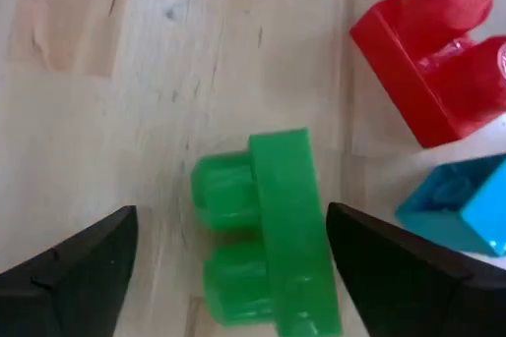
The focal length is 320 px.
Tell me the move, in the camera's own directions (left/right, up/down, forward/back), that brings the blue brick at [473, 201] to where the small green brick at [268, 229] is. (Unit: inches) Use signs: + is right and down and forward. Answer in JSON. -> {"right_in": -2.8, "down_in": 0.3, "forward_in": -0.3}
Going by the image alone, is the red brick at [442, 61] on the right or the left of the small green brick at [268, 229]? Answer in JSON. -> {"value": "right"}
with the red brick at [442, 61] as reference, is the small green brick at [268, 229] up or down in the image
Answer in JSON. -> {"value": "down"}
